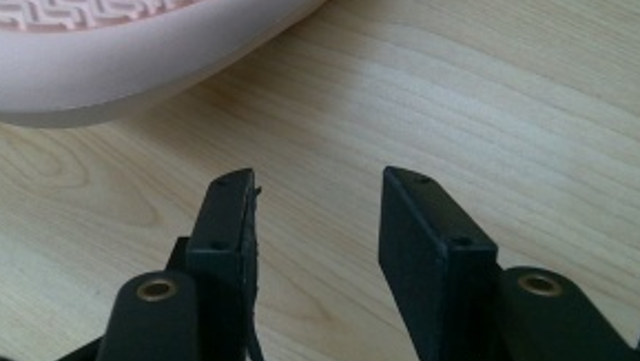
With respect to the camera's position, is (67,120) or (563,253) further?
(563,253)

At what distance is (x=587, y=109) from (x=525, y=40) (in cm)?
3.9

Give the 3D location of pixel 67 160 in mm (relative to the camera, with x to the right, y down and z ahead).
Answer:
(-111, -9, 202)

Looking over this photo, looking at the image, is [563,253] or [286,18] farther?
[563,253]

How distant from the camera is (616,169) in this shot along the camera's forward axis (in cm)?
20.3

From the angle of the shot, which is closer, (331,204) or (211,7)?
(211,7)

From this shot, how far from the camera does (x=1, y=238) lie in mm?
194

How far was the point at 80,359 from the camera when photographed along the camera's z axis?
2.59 inches

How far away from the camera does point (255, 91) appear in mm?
210

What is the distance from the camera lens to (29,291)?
18.9 centimetres

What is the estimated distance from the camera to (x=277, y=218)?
0.197m

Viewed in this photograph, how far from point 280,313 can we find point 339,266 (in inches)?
1.17

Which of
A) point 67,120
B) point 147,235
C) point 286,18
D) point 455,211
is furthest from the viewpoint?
point 147,235

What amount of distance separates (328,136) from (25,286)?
0.141 metres

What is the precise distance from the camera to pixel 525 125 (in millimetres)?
208

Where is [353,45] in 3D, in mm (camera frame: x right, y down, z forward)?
(14, -60, 216)

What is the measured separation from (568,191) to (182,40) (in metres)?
0.163

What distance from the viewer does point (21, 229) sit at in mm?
195

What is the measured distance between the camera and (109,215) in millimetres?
197

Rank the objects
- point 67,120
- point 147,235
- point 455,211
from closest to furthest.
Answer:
point 455,211
point 67,120
point 147,235

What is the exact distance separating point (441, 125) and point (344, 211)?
0.182 feet

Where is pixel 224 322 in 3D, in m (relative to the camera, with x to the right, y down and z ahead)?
(-0.016, 0.023, 0.077)
